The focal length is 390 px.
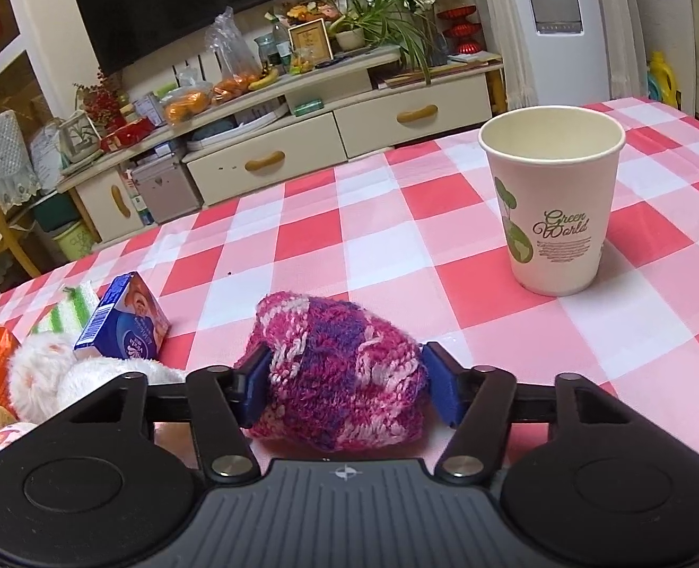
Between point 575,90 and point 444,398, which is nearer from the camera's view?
point 444,398

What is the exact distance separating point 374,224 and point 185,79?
1.333 m

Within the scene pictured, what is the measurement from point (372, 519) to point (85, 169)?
160.5 centimetres

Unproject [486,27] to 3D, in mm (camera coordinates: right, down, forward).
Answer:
(517, -947, 1177)

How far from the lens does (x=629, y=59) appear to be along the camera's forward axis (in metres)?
0.870

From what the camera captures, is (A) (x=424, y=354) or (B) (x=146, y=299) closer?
(A) (x=424, y=354)

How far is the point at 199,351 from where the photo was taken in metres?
0.236

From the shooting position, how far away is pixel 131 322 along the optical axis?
0.698 ft

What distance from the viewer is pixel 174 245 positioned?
0.374m

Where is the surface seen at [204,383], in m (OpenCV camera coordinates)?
(-0.034, 0.024, 0.086)

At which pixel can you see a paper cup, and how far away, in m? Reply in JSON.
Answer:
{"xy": [552, 201], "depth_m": 0.152}

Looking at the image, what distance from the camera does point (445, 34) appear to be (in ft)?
3.966

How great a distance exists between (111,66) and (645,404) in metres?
1.753

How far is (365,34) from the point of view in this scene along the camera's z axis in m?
1.153

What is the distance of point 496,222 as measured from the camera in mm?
251

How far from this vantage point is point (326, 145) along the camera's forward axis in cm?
122.4

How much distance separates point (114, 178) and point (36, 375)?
1.338 meters

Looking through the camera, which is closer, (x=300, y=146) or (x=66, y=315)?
(x=66, y=315)
